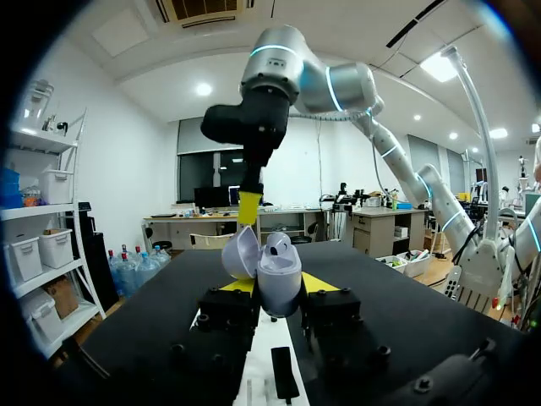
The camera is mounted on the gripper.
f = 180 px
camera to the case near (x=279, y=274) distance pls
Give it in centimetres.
The case near (x=279, y=274) sits about 9.0 cm away.

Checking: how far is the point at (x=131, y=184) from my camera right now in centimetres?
I'd estimate 175.8 cm.

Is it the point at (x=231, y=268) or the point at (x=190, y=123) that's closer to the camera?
The point at (x=231, y=268), by the look of it.

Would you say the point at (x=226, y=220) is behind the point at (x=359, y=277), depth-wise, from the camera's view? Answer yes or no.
Yes.

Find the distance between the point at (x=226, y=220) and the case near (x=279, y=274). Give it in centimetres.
approx 216.8 cm

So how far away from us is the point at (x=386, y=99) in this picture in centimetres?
It's about 204.6 cm away.

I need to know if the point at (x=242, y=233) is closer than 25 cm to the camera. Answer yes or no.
Yes.

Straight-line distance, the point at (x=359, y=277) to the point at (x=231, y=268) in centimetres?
approx 40.2 cm

